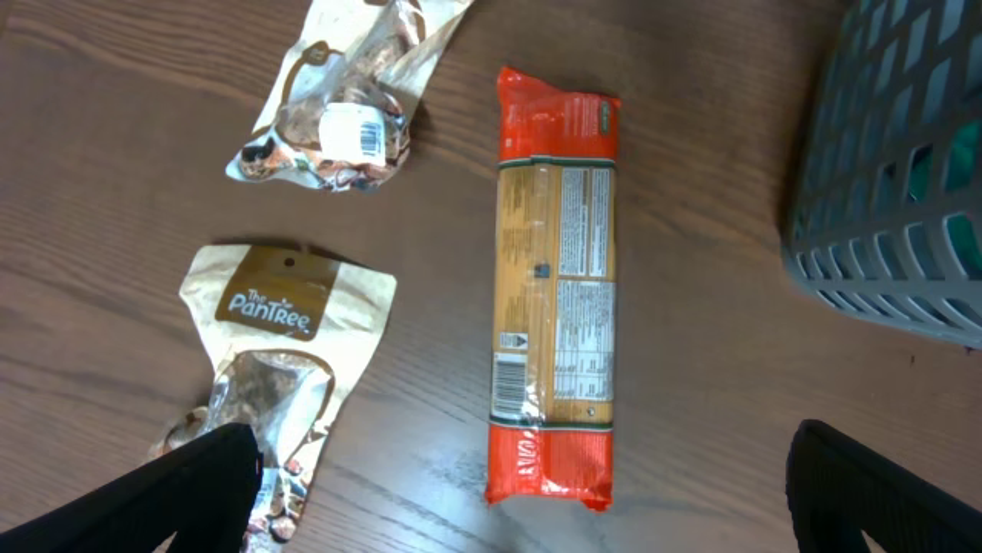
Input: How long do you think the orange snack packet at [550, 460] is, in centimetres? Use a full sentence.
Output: In the real world, the longest dimension of the orange snack packet at [550, 460] is about 27.5 cm.
